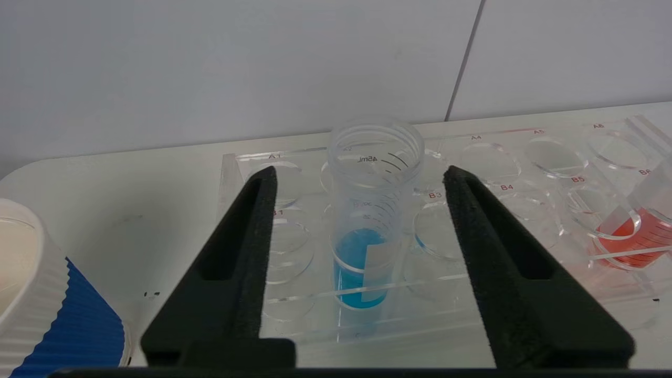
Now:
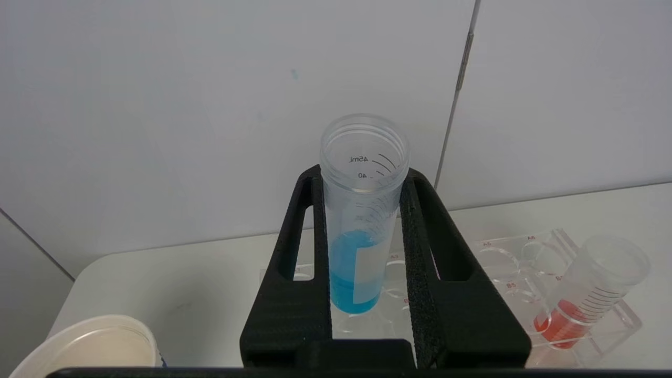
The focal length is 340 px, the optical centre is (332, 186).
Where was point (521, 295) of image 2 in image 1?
[589, 194]
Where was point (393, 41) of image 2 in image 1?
out of view
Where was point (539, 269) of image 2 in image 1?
[612, 163]
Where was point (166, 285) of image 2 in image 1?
[113, 195]
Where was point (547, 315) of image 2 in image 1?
[631, 215]
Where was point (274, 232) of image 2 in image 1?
[254, 138]
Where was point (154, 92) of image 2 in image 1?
out of view
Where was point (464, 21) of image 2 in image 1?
out of view
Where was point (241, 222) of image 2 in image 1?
[211, 120]
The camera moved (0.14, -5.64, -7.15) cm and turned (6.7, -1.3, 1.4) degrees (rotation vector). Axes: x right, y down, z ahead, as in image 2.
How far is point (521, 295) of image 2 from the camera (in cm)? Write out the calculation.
Same point in image 1: (589, 194)
Lens distortion: small
Without the rotation = (589, 194) rotated by (-6.7, 1.3, -1.4) degrees = (604, 228)
Disparity in x = 604 - 521 = 83 px
Pixels from centre = 604 - 332 = 272 px
Depth = (focal length * move right - pixels from centre * move ahead) / disparity = (340 * 0.14 - 272 * (-7.15)) / 83 = (47.6 - (-1944.8)) / 83 = 1992.4 / 83 = 24.0 cm
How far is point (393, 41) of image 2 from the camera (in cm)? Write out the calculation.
Same point in image 1: out of view, so can't triangulate
Estimated depth: about 25.2 cm
